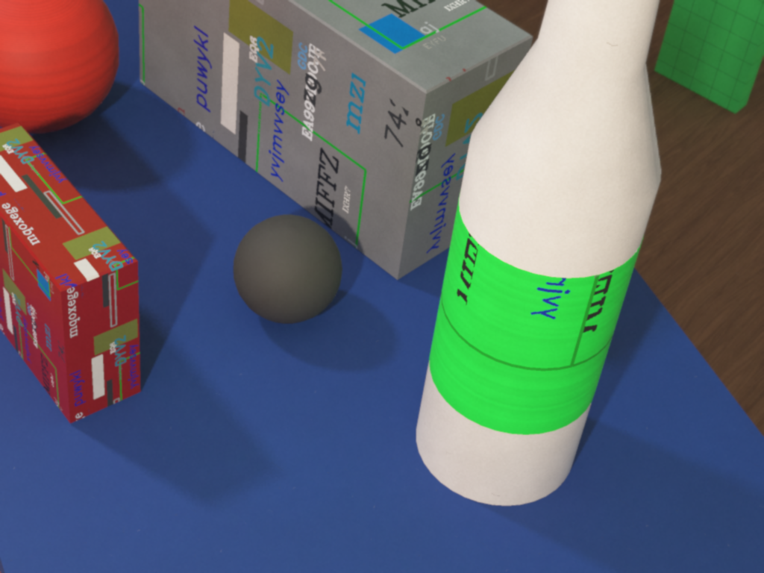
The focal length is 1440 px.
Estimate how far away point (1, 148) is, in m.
0.528
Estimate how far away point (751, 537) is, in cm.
52.3
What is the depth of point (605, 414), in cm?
55.8
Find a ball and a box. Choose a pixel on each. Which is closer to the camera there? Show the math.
Ball: pixel (287, 268), depth ≈ 54.5 cm
Box: pixel (64, 284), depth ≈ 48.1 cm
Comparison: 48.1 < 54.5
Closer to the camera: box
